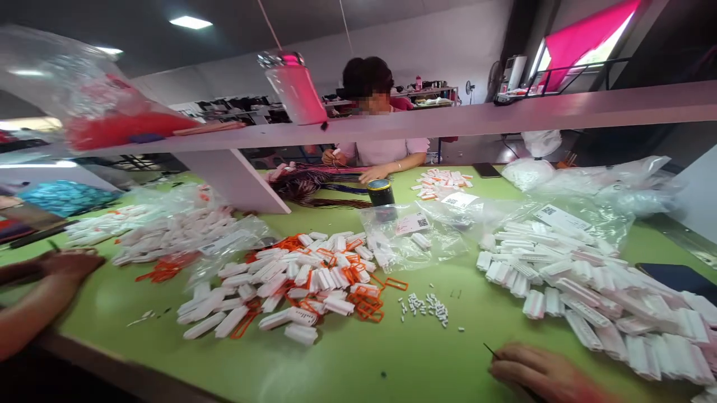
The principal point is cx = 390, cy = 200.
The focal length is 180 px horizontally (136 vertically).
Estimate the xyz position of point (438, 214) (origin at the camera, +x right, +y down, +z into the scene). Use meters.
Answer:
(0.121, 0.047, 0.456)

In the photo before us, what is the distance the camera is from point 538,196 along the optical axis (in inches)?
21.52

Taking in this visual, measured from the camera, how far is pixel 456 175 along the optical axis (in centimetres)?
74.2

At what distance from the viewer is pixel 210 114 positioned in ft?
7.588

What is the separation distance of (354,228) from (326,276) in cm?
20.0

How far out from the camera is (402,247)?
0.441m

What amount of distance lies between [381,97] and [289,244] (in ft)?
2.788

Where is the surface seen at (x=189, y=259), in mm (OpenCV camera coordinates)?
(-557, 219, 507)

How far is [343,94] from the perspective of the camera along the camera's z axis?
68.7 centimetres

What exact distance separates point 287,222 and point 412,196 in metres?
0.446

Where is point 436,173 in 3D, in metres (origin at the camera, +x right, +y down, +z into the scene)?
(0.196, -0.153, 0.776)

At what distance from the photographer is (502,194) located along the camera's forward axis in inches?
23.15

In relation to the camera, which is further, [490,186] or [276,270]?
[490,186]

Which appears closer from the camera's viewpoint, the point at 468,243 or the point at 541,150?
the point at 468,243

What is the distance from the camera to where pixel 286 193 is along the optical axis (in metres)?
0.767

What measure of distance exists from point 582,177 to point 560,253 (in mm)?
431

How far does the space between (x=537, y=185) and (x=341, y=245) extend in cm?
65.9

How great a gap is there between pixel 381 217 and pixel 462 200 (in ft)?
0.696

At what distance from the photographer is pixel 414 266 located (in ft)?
1.297

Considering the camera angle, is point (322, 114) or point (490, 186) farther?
point (490, 186)

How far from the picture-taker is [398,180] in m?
0.770
